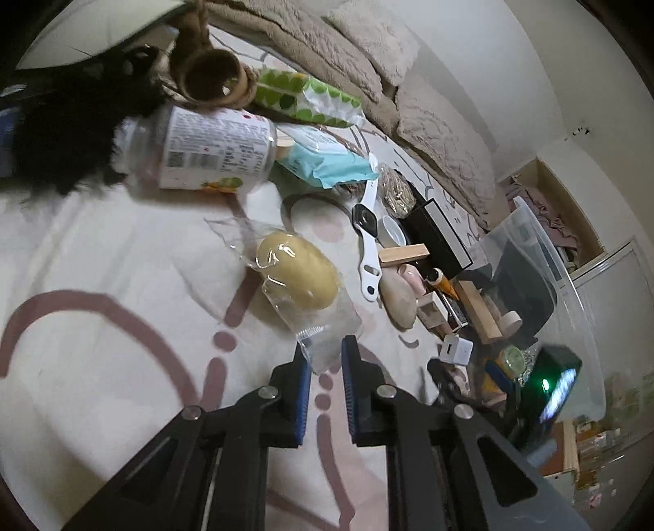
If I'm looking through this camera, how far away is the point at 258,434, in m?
0.060 m

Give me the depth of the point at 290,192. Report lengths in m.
0.244 m

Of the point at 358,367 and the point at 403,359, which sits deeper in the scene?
the point at 403,359

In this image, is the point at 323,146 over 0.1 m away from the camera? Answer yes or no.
yes

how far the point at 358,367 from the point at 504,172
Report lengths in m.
1.824 m

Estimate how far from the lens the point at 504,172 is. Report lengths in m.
1.248 m

